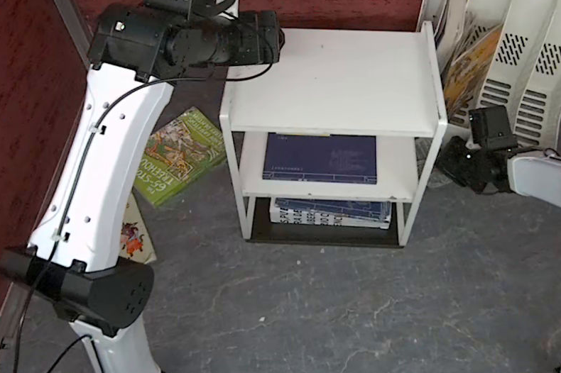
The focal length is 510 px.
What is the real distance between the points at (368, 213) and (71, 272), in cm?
56.2
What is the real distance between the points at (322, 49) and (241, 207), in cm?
28.9
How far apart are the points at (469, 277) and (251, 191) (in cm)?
42.0
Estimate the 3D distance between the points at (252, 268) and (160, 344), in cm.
18.9
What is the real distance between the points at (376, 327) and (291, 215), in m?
0.237
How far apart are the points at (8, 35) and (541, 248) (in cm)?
104.3
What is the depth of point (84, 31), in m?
1.167
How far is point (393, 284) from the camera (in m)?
0.899
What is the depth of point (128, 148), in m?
0.461
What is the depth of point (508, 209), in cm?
99.8
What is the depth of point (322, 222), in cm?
94.9
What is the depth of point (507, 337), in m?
0.844
